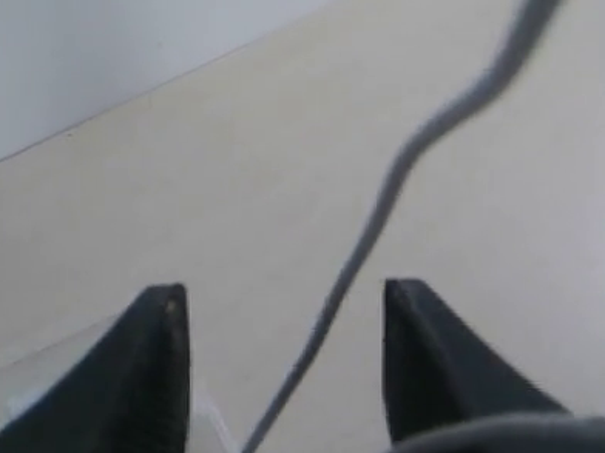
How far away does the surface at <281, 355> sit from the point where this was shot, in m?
0.490 m
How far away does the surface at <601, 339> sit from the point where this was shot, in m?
0.508 m
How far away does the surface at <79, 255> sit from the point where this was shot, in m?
0.539 m
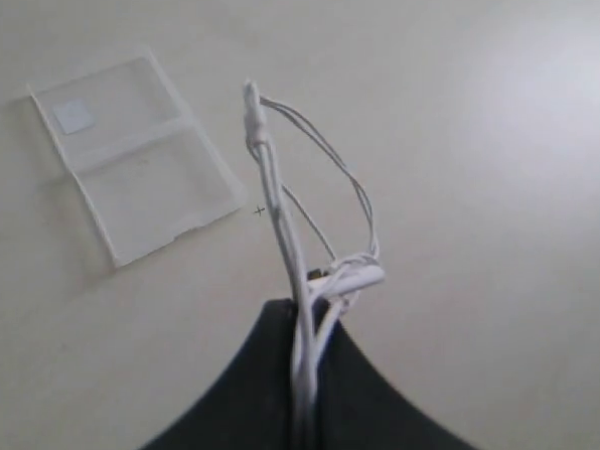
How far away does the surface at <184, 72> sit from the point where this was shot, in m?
0.461 m
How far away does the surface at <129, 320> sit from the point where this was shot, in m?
0.356 m
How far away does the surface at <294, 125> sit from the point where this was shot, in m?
0.453 m
